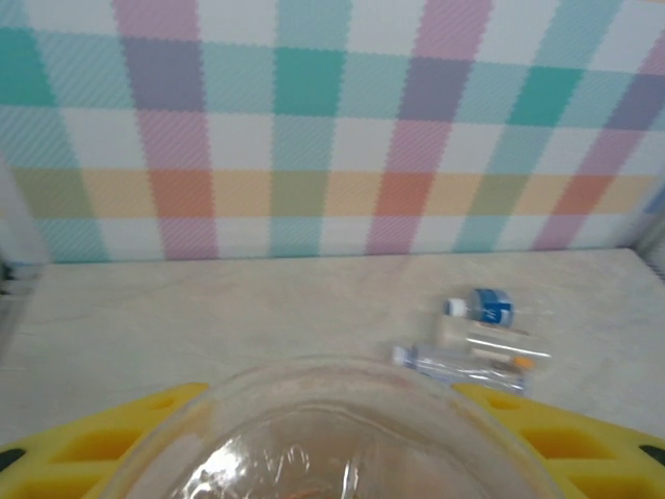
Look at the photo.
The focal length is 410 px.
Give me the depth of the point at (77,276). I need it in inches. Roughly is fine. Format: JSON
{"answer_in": 25}
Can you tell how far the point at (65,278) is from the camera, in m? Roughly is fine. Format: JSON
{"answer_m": 0.62}
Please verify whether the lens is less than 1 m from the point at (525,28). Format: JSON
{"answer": true}
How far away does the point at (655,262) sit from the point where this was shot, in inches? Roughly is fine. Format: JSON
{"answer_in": 33}
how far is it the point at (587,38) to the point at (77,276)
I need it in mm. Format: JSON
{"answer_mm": 810}
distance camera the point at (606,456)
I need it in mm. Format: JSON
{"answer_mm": 62}
